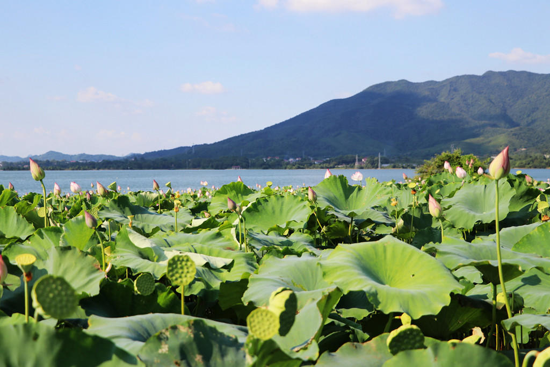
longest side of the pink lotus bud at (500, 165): 11 centimeters
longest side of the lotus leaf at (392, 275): 46 centimeters
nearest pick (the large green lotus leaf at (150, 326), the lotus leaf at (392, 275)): the large green lotus leaf
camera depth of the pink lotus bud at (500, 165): 167 centimeters
